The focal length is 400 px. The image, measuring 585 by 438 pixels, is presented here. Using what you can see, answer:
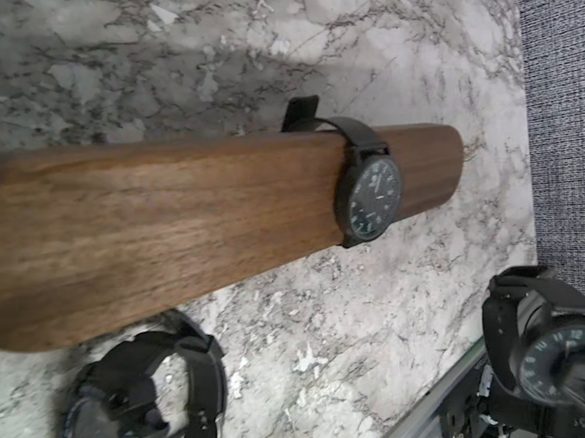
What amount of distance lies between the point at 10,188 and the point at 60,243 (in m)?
0.016

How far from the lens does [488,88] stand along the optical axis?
1.512 feet

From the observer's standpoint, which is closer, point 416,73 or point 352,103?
point 352,103

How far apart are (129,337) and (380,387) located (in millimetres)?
206

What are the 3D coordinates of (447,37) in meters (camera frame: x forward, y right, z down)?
(0.397, 0.160, -0.173)

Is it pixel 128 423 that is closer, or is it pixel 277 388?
pixel 128 423

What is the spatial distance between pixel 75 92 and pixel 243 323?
135 millimetres

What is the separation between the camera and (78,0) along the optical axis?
19.3 centimetres

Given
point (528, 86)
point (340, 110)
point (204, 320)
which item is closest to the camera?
point (204, 320)

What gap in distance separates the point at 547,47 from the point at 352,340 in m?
0.558

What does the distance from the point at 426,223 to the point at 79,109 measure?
11.26 inches

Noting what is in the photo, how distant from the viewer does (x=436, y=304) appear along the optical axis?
15.01 inches

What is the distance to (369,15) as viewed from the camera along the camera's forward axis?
1.040 ft

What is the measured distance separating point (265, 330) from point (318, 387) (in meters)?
0.063

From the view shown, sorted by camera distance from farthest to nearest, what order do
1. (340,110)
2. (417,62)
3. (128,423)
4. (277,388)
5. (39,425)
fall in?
(417,62), (340,110), (277,388), (39,425), (128,423)

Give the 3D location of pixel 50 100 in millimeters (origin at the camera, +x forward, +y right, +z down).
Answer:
(186, -97, -45)

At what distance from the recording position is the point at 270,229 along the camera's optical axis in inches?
6.04

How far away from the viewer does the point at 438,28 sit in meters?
0.386

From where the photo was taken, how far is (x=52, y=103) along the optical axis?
18.7 centimetres

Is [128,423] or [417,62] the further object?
[417,62]

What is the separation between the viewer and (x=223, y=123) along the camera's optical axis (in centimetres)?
23.6

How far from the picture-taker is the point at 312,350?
0.904 ft

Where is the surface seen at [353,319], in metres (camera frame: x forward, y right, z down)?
(0.301, 0.048, 0.072)
